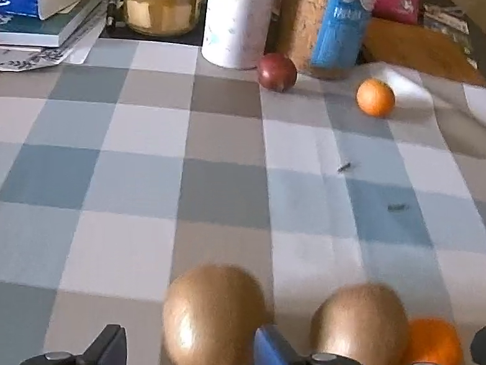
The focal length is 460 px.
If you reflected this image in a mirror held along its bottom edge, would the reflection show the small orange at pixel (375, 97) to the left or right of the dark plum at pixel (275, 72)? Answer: right
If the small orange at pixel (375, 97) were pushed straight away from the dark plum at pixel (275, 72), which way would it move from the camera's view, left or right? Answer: right
